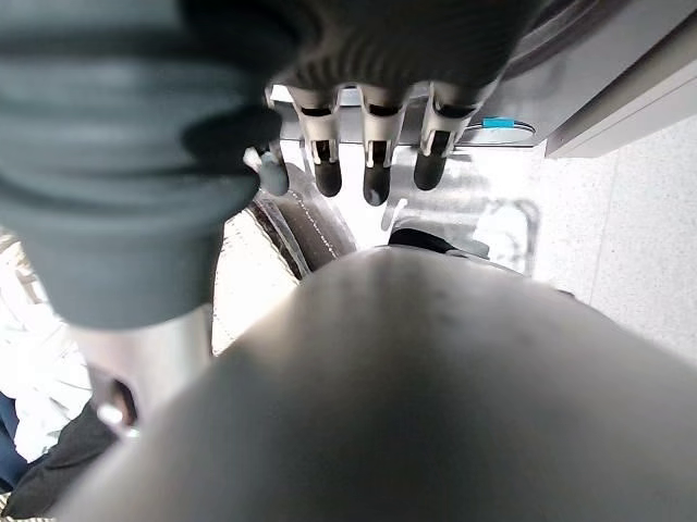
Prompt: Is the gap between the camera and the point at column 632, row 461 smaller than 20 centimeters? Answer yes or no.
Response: Yes.

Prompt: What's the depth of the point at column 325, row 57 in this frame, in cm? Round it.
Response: 8 centimeters.

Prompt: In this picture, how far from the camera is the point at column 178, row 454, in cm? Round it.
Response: 8 centimeters.

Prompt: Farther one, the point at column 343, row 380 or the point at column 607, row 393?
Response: The point at column 607, row 393.

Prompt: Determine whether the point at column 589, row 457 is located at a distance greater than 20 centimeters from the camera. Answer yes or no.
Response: No.

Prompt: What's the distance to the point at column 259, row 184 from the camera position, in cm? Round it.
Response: 9 centimeters.

